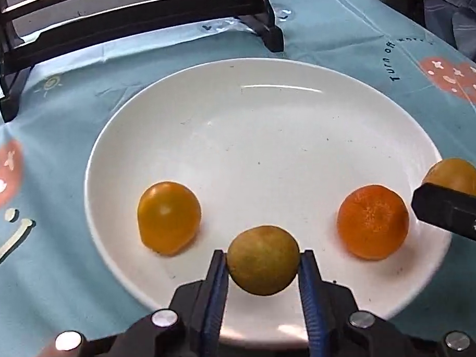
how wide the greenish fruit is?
27 mm
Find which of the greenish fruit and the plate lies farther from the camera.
The plate
